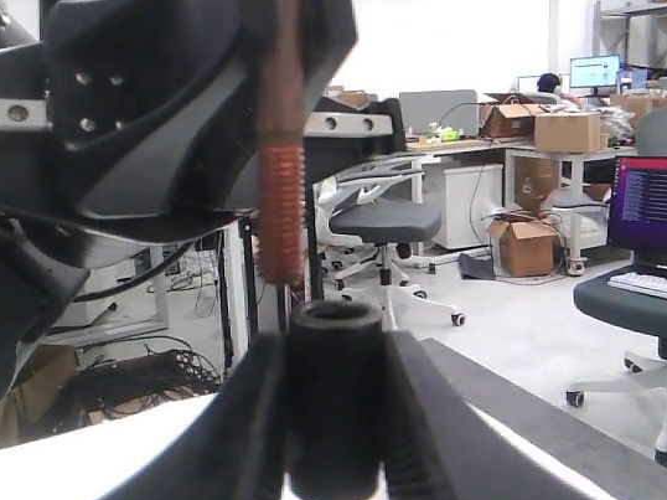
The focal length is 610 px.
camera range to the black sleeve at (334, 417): 4.1 inches.
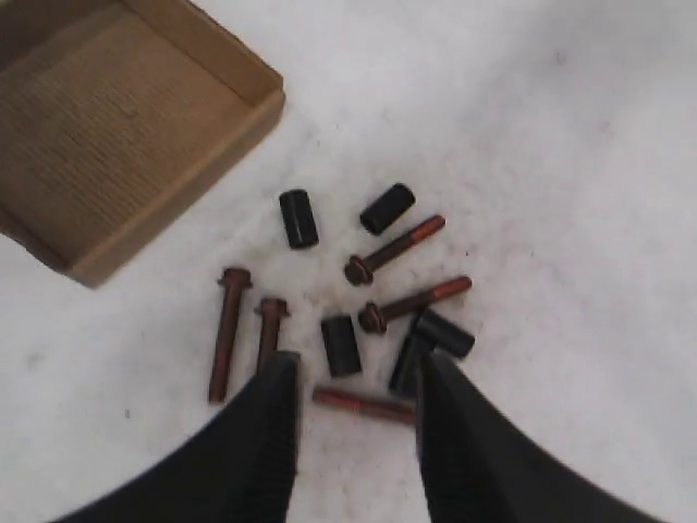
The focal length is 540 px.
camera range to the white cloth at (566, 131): 16.1 inches.
